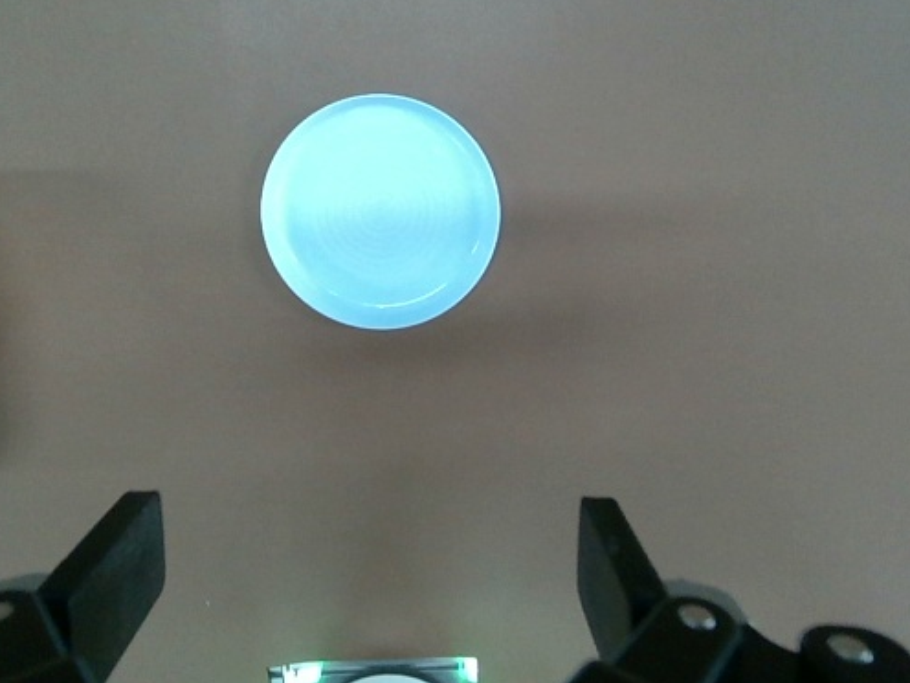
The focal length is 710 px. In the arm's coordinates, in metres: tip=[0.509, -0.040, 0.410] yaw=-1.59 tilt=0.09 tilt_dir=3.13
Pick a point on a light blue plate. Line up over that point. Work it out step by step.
Light blue plate: pixel (380, 206)
Where the gripper would land: (405, 222)
Gap right in the image ≈ -0.019 m
Gap up in the image ≈ 0.014 m
Image right, in the arm's axes = (cos(yaw), sin(yaw)) = (cos(-1.59), sin(-1.59)) = (-0.019, -1.000)
Image up, in the arm's axes = (-sin(yaw), cos(yaw)) = (1.000, -0.019)
Move = gap right × image right + gap up × image up = -0.019 × (-0.019, -1.000) + 0.014 × (1.000, -0.019) = (0.014, 0.019) m
New position = tip + move = (0.509, -0.040) + (0.014, 0.019) = (0.523, -0.021) m
Distance to move = √(0.014² + 0.019²) = 0.024 m
Lined up to begin with (within 0.02 m)? 0.024 ≥ 0.02, so no
